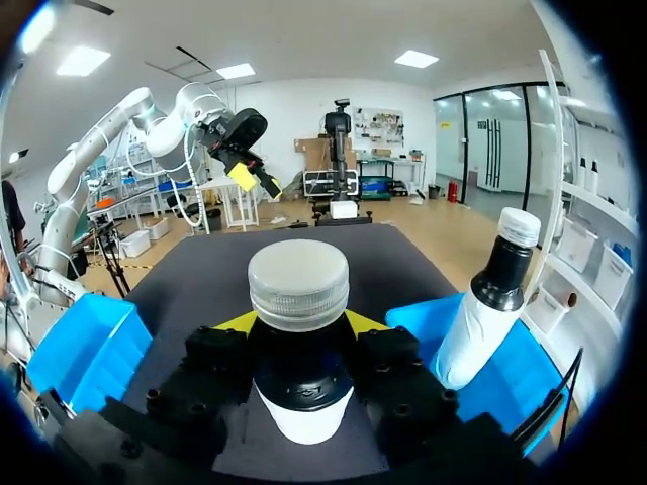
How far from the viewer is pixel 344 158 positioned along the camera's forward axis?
2381 millimetres

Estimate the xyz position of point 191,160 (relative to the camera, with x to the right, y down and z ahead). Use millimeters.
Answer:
(-292, -186, 440)

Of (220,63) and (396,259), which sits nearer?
(396,259)

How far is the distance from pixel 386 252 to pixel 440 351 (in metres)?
0.321

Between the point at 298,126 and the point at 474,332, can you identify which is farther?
the point at 298,126

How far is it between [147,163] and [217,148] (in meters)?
4.811

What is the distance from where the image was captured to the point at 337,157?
2.359 m

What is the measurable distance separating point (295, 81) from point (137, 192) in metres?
3.510

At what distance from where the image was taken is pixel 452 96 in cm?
301.5

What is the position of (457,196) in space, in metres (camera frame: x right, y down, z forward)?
(3.045, -0.831, 3.651)

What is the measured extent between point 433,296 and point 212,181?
251.4 cm

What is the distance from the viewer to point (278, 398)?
8.3cm

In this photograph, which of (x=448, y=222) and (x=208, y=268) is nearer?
(x=208, y=268)

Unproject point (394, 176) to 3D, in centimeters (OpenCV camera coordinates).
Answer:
(183.6, -132.3, 433.3)

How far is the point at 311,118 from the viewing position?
380.3 cm

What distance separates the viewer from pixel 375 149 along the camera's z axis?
13.551ft

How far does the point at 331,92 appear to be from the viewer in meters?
3.604

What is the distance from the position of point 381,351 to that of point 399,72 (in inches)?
186.92

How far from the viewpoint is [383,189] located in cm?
402.5

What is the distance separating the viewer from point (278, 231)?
62.4 cm

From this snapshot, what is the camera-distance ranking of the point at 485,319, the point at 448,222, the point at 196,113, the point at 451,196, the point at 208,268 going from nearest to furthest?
the point at 485,319 → the point at 196,113 → the point at 208,268 → the point at 448,222 → the point at 451,196

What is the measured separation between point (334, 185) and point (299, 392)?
2594 millimetres

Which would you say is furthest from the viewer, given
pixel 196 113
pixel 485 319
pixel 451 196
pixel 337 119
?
pixel 451 196
